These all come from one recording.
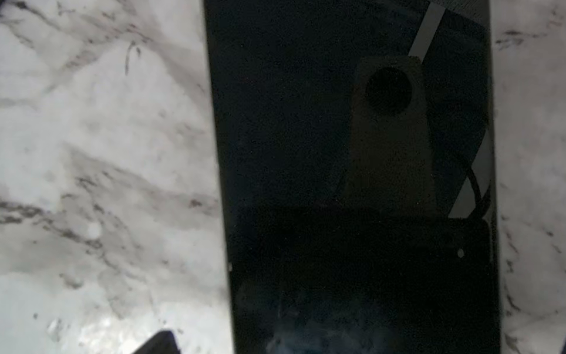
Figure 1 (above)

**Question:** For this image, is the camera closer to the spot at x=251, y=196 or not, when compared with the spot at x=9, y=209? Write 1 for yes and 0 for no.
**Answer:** 1

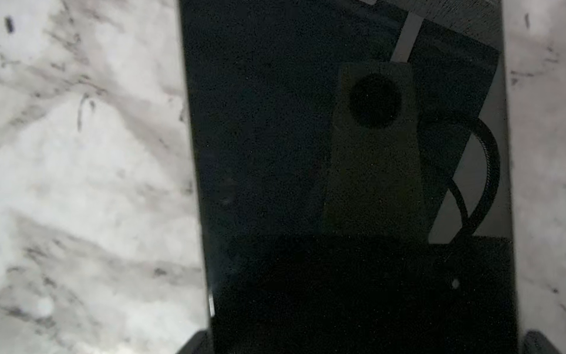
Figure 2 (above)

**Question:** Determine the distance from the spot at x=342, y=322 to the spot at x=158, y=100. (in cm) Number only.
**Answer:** 6.6

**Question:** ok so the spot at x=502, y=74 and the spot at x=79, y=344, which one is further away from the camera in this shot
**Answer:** spot at x=79, y=344

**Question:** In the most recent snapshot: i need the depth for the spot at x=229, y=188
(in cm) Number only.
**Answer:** 9.4

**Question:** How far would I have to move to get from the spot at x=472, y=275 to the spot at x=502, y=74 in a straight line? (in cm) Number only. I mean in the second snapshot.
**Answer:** 4.3

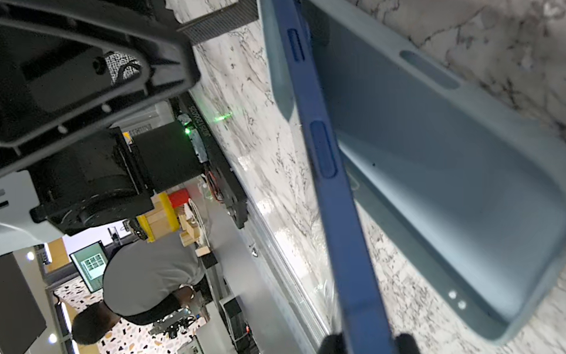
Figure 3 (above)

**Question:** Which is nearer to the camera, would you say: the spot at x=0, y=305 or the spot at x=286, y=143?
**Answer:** spot at x=286, y=143

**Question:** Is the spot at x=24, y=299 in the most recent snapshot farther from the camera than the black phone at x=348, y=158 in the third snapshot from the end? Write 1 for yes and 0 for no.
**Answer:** 1

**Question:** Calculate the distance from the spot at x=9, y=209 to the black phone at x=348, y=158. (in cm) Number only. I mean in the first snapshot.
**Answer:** 9.9

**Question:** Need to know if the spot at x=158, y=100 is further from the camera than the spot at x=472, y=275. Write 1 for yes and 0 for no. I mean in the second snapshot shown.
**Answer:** 1

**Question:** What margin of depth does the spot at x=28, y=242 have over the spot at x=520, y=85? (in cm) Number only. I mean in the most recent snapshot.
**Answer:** 34.0

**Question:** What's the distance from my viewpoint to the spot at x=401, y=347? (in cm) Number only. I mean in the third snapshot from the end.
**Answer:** 10.1

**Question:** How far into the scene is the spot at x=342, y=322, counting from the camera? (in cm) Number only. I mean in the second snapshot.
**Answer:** 9.2

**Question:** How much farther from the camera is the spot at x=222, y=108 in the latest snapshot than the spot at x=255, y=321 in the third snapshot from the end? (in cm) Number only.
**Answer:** 24.8

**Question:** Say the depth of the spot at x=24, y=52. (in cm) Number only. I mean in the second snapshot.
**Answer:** 11.0

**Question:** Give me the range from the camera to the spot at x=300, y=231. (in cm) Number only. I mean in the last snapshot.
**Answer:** 29.1

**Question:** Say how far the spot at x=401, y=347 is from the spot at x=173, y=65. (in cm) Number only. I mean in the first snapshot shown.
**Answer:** 9.2

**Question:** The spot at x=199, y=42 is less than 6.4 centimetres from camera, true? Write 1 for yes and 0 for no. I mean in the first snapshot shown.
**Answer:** 0

